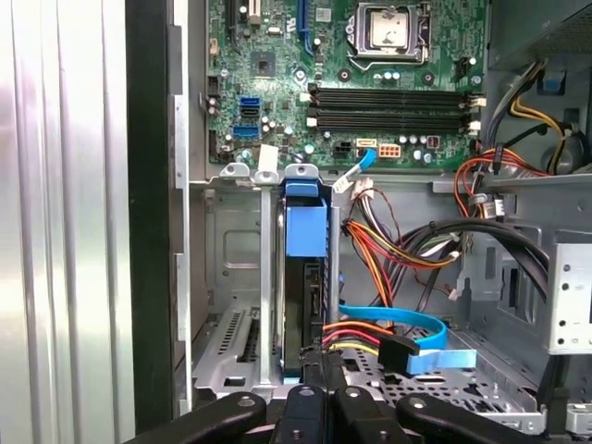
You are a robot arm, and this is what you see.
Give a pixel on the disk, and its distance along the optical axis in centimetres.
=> (304,277), 20 cm
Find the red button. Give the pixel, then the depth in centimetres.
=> No red button in view, so I can't say.
